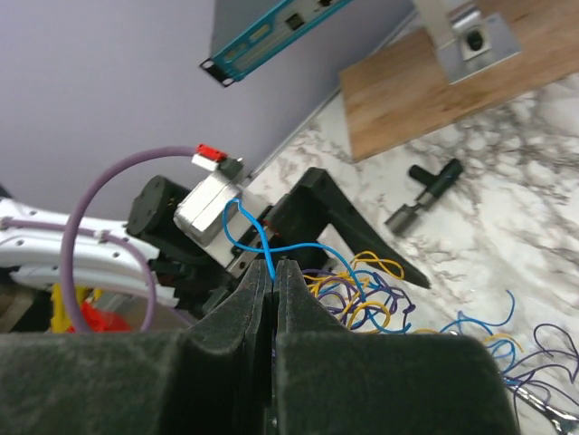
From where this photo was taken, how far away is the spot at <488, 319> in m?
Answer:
~0.394m
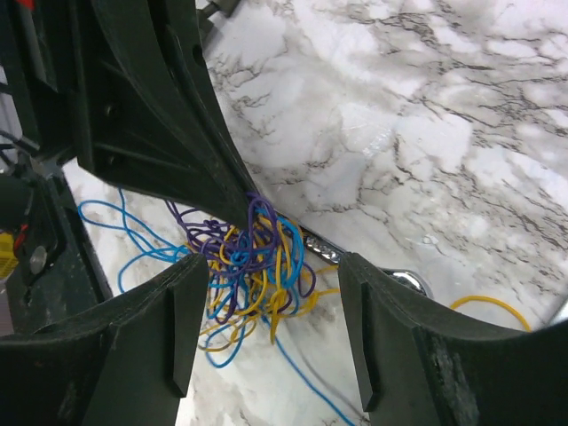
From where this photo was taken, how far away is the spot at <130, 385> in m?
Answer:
~0.074m
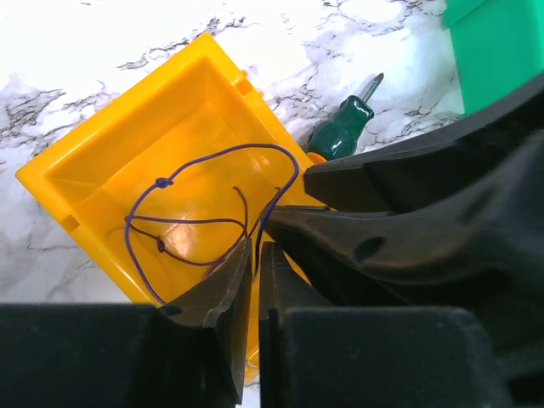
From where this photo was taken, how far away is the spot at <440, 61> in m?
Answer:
~0.285m
